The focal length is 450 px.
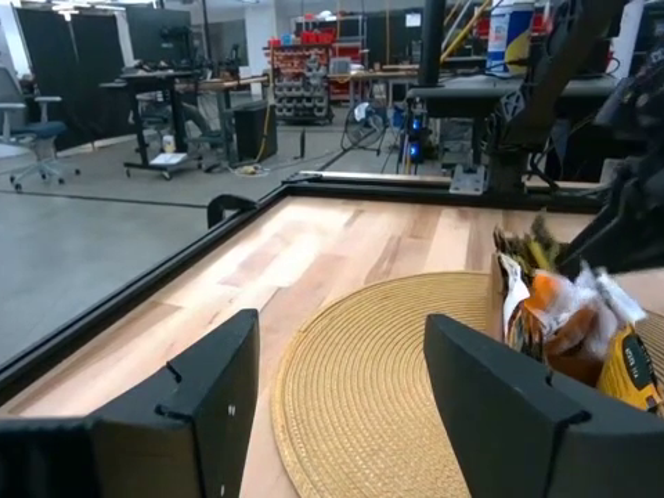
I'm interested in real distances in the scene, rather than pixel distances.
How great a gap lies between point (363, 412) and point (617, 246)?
0.207 m

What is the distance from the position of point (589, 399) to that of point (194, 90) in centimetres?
433.9

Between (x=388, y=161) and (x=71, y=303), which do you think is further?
(x=388, y=161)

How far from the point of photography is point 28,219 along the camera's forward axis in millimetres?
2952

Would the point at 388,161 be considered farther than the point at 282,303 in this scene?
Yes

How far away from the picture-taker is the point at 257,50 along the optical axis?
4.769m

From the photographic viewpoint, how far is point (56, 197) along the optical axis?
10.923ft

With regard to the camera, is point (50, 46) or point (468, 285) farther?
point (50, 46)

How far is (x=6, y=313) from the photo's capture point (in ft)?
6.280

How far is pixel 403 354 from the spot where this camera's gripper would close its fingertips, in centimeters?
27.4

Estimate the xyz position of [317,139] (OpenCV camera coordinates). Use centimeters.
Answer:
(-15.3, -111.3, 454.7)

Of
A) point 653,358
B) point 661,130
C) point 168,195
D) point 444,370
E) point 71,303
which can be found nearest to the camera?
point 444,370

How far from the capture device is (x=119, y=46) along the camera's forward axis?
160.04 inches

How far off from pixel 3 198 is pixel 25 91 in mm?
1106

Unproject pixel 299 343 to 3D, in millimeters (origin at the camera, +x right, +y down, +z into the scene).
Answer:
(-29, 82, 386)

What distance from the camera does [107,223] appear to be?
2826 mm

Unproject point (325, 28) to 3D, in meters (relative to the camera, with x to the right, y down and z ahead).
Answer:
(-0.068, -2.231, 4.532)

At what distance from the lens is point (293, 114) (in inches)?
188.55

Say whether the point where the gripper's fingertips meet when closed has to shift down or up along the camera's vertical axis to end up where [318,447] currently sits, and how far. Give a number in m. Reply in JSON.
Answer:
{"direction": "down", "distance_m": 0.107}

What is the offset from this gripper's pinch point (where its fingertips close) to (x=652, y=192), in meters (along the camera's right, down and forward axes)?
(0.192, -0.054, 0.174)

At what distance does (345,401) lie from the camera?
12.71 inches

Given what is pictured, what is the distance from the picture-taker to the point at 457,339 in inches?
3.57

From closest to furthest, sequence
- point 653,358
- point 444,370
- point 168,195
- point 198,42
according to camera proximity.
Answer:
point 444,370, point 653,358, point 168,195, point 198,42

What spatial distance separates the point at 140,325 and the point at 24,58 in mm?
4655

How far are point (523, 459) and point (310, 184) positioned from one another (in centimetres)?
72.9

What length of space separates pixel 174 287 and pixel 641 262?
1.390 ft

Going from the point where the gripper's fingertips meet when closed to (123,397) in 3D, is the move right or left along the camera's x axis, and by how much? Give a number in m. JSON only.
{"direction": "left", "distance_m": 0.035}
